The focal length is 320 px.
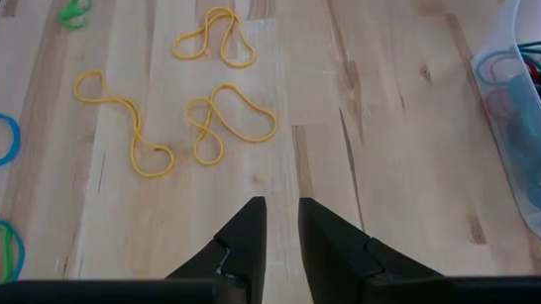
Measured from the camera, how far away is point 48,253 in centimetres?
24.1

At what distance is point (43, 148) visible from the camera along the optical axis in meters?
0.280

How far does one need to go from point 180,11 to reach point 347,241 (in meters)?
0.340

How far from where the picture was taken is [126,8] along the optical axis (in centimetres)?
35.0

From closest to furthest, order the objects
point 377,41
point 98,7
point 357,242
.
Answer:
point 357,242 < point 377,41 < point 98,7

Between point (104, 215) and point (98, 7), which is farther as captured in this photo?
point (98, 7)

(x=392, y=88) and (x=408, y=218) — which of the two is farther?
(x=392, y=88)

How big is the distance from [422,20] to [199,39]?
0.224 metres

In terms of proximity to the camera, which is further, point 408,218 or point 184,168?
point 184,168

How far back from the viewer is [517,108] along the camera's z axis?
0.247 meters

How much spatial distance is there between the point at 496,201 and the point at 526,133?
2.12 inches

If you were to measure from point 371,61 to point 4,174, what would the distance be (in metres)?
0.346

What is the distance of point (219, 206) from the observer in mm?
254

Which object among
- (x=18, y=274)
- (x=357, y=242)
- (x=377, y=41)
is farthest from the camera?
(x=377, y=41)

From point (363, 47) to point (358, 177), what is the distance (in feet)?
0.443

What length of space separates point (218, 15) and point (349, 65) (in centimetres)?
14.7

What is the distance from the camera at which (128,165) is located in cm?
27.1

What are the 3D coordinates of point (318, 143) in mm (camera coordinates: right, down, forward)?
(40, -7, 275)

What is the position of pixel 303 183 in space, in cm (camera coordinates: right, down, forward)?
(2.6, 2.5, 26.0)

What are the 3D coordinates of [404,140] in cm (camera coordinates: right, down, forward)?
(11.2, -1.0, 27.3)

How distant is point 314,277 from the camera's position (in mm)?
88

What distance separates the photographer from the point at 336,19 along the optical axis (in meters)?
0.332

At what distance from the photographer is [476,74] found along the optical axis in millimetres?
297
